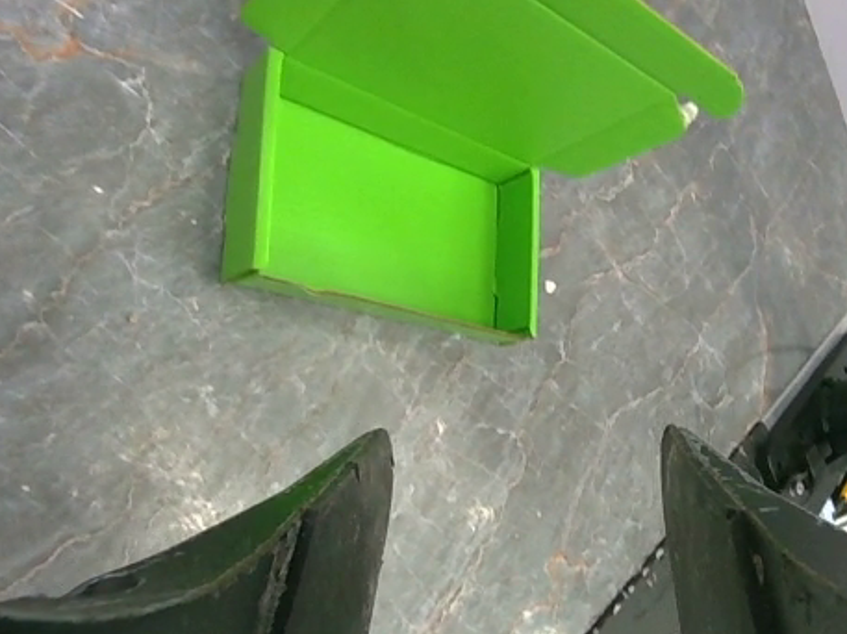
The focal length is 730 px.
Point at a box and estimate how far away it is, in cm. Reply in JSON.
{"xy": [455, 56], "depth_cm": 24.7}
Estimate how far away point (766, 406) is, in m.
0.489
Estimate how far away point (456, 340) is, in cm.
31.4
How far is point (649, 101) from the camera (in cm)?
27.1
